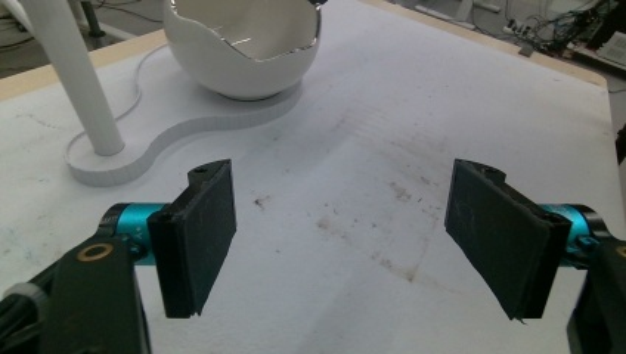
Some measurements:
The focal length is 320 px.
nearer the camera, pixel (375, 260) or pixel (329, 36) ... pixel (375, 260)
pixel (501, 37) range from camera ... 222.8 cm
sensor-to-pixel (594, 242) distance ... 7.4 cm
